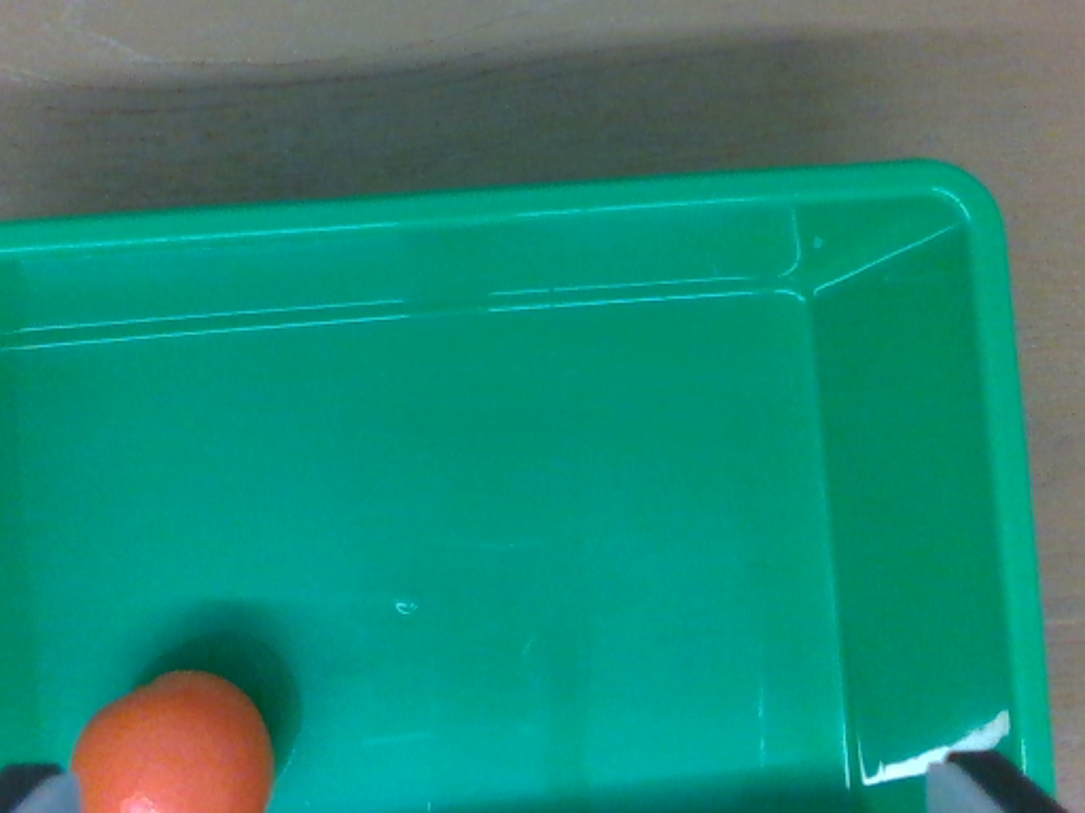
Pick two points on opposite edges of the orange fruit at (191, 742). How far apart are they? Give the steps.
True size: about 6.8 cm
Opposite edges: (77, 742), (270, 742)
Size in the image = 270 - 77 = 193 px
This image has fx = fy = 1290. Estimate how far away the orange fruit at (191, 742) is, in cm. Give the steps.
Distance = focal length * true size / size in the image = 1290 * 6.8 / 193 = 45.5 cm
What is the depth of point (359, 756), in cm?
51.8
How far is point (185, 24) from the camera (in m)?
0.53
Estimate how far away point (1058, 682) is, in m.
0.53
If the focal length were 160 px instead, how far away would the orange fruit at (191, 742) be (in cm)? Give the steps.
Distance = focal length * true size / size in the image = 160 * 6.8 / 193 = 5.6 cm
